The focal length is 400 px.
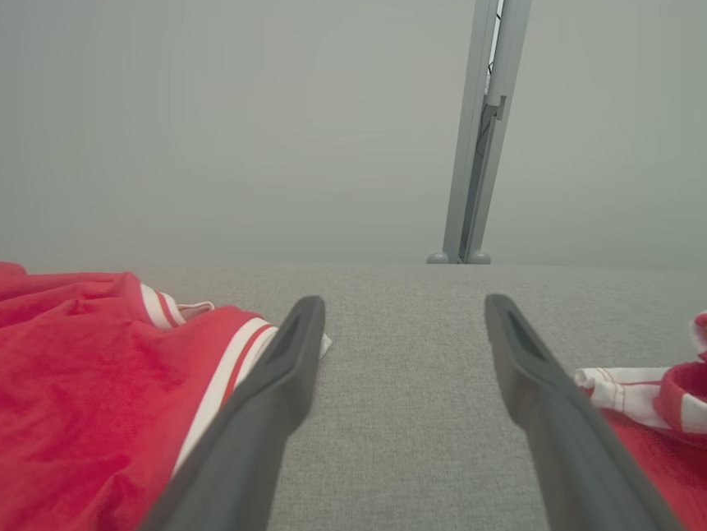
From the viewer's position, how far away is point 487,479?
0.631ft

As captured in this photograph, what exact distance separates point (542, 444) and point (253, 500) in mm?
50

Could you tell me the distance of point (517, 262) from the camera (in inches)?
28.64

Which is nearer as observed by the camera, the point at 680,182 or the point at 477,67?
the point at 477,67

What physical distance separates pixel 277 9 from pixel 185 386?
1.696 ft

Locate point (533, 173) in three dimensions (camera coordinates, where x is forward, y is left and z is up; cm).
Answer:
(64.4, -29.9, 15.5)

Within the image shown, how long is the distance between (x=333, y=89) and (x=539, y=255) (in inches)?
17.90

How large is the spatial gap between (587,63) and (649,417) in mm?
555

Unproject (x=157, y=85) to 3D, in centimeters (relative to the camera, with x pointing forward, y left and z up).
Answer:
(60.3, 27.0, 25.0)

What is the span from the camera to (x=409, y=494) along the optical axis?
189 mm

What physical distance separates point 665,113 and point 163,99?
2.487ft

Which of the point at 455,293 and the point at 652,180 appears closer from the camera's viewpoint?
the point at 455,293

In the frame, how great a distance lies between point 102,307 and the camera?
0.26 meters

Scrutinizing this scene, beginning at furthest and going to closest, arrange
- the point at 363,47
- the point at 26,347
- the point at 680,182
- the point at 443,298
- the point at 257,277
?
the point at 680,182 → the point at 363,47 → the point at 257,277 → the point at 443,298 → the point at 26,347

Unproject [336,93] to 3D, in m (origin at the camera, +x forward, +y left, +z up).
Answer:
(0.595, 0.023, 0.247)

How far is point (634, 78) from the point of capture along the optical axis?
557 mm

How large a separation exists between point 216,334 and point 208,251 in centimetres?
52.9

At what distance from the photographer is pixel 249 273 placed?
407mm

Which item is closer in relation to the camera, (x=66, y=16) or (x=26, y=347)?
(x=26, y=347)

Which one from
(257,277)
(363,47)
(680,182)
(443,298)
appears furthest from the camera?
(680,182)

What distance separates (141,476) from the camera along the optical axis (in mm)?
175

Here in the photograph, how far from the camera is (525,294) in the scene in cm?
35.5

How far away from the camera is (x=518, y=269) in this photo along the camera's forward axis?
0.41 m
